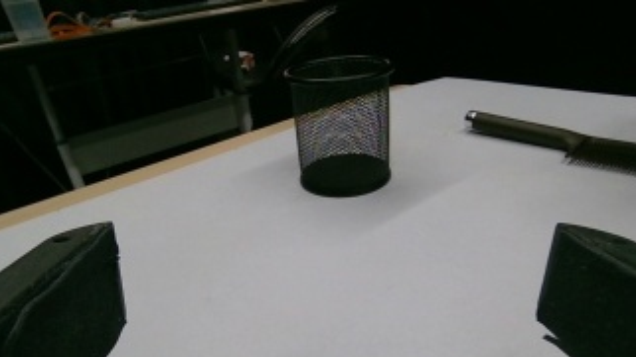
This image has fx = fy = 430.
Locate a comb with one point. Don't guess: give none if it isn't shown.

(603, 150)

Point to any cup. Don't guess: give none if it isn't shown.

(340, 123)

